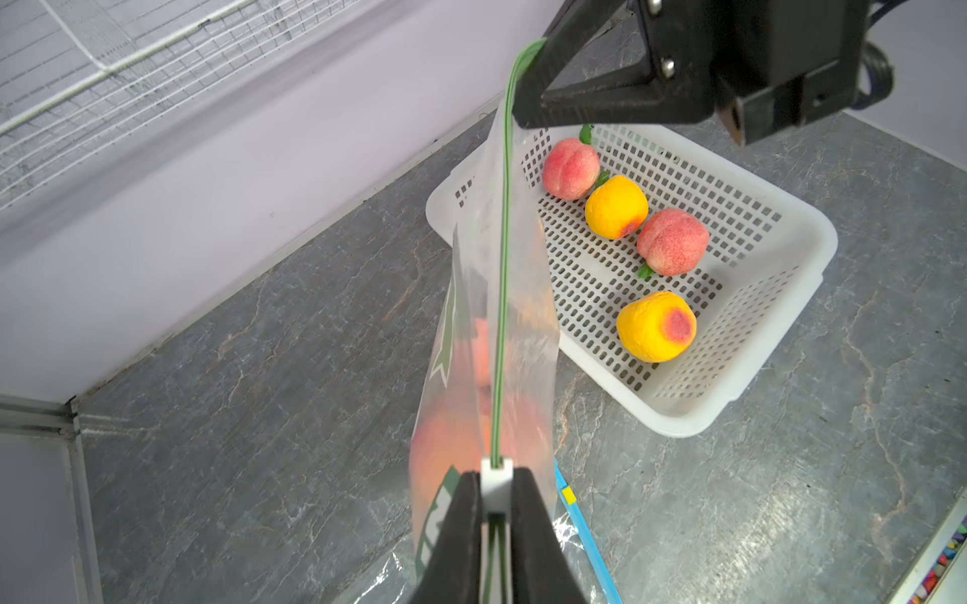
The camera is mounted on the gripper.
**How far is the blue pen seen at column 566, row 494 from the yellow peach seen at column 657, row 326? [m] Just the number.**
0.182

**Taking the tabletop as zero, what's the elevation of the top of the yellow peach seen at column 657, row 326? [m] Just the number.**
0.076

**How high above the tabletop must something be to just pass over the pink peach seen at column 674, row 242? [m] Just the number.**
0.077

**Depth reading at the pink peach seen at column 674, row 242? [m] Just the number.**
0.370

